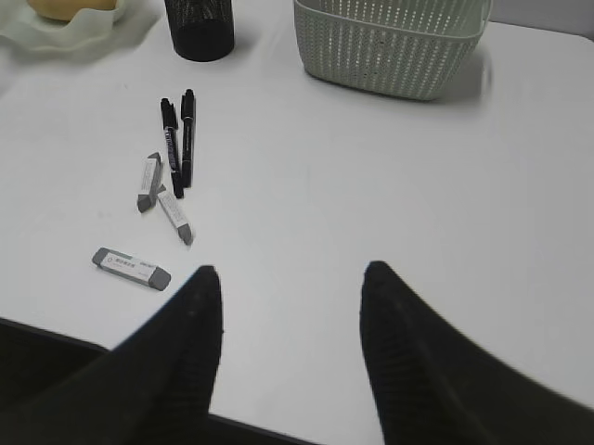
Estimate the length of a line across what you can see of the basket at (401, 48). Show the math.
Actual size ≈ 18.0 cm
Edges: (299, 50), (472, 50)
Size in pixels = 472 - 299 = 173 px
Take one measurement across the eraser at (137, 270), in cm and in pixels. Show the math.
Actual size ≈ 6.4 cm
Edges: (95, 254), (168, 282)
Size in pixels = √((168 - 95)² + (282 - 254)²) = 78 px
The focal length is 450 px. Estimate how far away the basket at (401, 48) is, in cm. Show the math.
Depth = focal length · actual size / size in pixels = 450 · 18.0 / 173 = 46.8 cm
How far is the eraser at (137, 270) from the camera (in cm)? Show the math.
Depth = focal length · actual size / size in pixels = 450 · 6.4 / 78 = 36.9 cm
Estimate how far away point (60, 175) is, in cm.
43.1
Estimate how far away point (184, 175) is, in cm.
43.1
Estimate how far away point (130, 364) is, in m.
0.075
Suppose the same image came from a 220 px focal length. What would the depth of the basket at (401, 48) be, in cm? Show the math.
Depth = focal length · actual size / size in pixels = 220 · 18.0 / 173 = 22.9 cm
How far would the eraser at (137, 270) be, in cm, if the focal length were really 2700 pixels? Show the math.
Depth = focal length · actual size / size in pixels = 2700 · 6.4 / 78 = 221.5 cm
